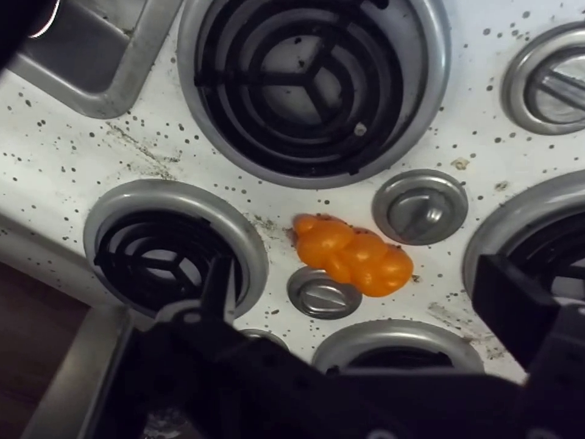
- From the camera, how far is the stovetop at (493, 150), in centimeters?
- 24.3cm.
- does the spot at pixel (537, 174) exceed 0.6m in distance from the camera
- No.
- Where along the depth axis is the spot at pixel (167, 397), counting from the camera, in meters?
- 0.114m.
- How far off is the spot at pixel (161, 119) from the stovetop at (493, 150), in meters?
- 0.186m.
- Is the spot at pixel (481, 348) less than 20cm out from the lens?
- No.
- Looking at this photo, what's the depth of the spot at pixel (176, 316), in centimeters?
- 11.2cm.
